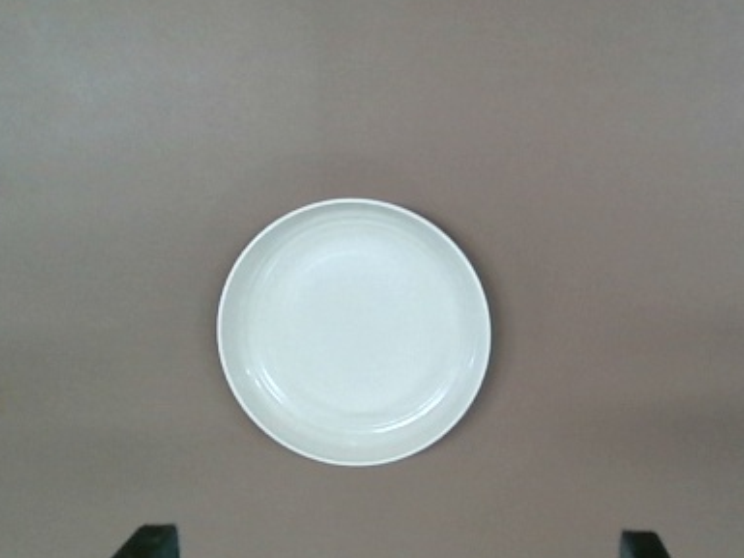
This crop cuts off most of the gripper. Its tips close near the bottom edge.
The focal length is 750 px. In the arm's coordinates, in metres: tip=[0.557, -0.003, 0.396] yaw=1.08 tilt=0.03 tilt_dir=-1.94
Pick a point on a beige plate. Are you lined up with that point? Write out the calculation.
Beige plate: pixel (354, 333)
Where the gripper would land: (450, 293)
Gap right in the picture ≈ -0.073 m
Gap up in the picture ≈ -0.030 m
Picture right, in the arm's axes = (cos(yaw), sin(yaw)) = (cos(1.08), sin(1.08)) = (0.471, 0.882)
Picture up, in the arm's axes = (-sin(yaw), cos(yaw)) = (-0.882, 0.471)
Move = gap right × picture right + gap up × picture up = -0.073 × (0.471, 0.882) + (-0.030) × (-0.882, 0.471) = (-0.008, -0.079) m
Goal = tip + move = (0.557, -0.003) + (-0.008, -0.079) = (0.549, -0.082) m
Length of the move = √((-0.008)² + (-0.079)²) = 0.079 m
Lined up (within 0.02 m)? 0.079 ≥ 0.02, so no
